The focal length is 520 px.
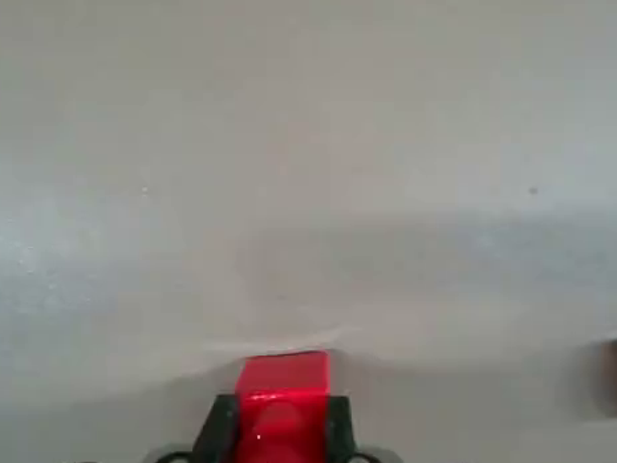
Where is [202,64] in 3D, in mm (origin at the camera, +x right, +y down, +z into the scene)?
(-41, -65, 203)

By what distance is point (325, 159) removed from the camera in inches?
7.99

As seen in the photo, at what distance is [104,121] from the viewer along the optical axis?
0.652 ft

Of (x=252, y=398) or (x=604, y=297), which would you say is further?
(x=604, y=297)

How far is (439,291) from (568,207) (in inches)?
2.50

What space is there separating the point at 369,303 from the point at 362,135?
2.59 inches

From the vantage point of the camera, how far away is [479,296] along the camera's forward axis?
0.666 ft

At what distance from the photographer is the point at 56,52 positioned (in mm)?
200

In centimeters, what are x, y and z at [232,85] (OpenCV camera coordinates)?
(-2.9, -5.6, 20.3)

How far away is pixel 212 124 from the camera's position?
0.661 feet

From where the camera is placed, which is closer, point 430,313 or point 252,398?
point 252,398

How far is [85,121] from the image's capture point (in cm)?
19.8

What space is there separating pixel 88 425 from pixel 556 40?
9.44 inches

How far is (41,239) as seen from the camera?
0.194 m

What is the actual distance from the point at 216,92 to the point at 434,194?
9.4cm

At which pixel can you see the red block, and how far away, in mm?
[284,384], 159 mm

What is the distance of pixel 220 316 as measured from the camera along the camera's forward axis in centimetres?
19.6
